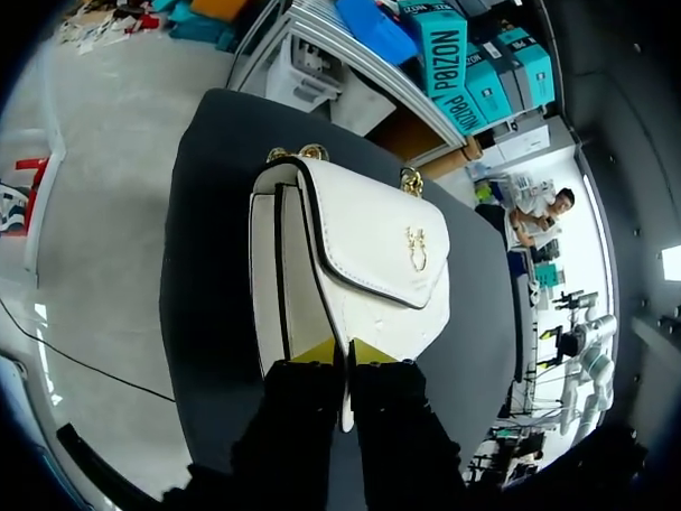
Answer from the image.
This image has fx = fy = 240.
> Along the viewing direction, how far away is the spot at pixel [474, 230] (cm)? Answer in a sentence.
In camera coordinates, the spot at pixel [474, 230] has a depth of 56.8 centimetres.
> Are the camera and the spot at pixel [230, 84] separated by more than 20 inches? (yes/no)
Yes.
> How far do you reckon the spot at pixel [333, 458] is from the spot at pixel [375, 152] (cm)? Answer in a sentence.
The direct distance between the spot at pixel [333, 458] and the spot at pixel [375, 152] works out to 37.0 centimetres.
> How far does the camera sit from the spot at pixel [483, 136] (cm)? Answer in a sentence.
From the lens, the spot at pixel [483, 136] is about 317.5 centimetres away.
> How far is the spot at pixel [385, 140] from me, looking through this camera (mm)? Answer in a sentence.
The range from the camera to the spot at pixel [385, 140] is 1363 millimetres.
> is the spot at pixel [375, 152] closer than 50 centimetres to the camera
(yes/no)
Yes.
